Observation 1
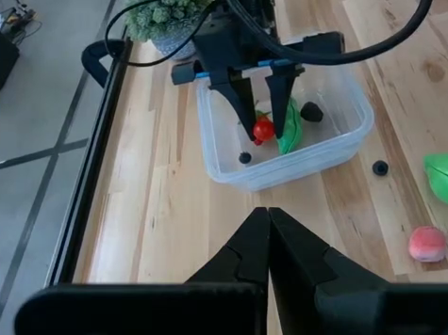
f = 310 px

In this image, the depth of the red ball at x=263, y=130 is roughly 349 millimetres.
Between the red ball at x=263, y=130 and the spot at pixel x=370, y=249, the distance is 168 millimetres.
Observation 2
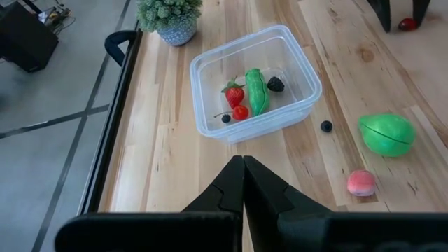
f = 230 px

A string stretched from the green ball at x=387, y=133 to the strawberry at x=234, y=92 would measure 212 millimetres.
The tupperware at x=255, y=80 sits 363 millimetres from the camera.
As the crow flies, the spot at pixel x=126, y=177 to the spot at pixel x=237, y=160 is 337 millimetres.
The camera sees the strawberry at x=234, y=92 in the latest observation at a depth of 368 millimetres.
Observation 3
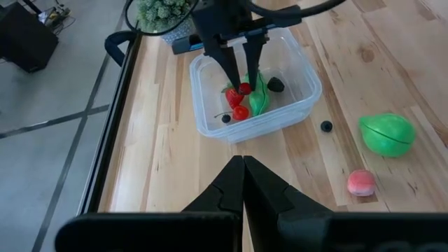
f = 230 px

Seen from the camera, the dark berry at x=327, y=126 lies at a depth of 310 millimetres.
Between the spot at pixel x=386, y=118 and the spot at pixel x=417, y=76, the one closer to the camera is the spot at pixel x=386, y=118.
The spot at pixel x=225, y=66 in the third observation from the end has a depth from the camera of 295 millimetres.
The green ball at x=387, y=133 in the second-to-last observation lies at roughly 242 millimetres from the camera.
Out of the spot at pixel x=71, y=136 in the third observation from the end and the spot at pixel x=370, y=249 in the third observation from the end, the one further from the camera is the spot at pixel x=71, y=136 in the third observation from the end.
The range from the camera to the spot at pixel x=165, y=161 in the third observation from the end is 426 millimetres.
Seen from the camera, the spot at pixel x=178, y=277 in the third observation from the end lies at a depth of 326 millimetres.
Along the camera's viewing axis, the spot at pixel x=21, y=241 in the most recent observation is 1609 millimetres out.
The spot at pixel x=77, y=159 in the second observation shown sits 1860 millimetres from the camera.
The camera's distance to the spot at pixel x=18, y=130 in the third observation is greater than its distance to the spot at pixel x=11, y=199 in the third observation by 535 millimetres.
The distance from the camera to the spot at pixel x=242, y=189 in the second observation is 71 millimetres.
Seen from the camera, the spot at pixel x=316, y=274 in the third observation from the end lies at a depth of 60 millimetres.
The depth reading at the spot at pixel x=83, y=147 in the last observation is 1916 millimetres.
